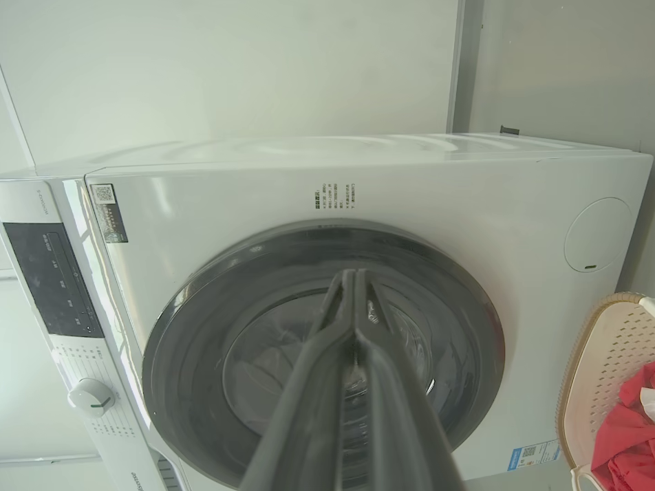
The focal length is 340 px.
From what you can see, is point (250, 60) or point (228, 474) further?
point (250, 60)

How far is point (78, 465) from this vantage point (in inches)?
52.49

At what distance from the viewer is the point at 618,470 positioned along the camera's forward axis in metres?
0.324

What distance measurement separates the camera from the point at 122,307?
0.433 meters

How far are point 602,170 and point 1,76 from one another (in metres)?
1.288

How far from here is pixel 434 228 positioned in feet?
1.361

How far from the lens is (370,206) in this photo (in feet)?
1.334

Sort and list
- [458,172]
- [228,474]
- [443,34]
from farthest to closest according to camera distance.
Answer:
[443,34], [228,474], [458,172]

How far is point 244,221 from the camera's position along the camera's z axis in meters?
0.415

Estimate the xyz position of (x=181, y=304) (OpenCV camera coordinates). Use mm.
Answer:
(-166, 68, 407)

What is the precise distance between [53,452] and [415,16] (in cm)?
192.5

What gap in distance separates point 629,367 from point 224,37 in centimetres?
105.3

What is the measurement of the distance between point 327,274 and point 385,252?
7.6 cm

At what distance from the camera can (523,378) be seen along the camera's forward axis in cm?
49.2

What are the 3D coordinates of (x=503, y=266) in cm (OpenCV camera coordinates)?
(23.9, 2.8, 43.4)

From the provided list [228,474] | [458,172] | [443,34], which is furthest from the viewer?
[443,34]

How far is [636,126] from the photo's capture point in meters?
0.452

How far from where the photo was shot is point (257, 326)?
0.453 meters

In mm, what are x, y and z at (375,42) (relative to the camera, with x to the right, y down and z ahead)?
(124, -518, 887)

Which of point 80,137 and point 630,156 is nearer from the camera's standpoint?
point 630,156

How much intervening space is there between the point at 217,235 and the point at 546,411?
0.595 m

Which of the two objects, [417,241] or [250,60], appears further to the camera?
[250,60]

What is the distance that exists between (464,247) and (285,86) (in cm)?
70.3
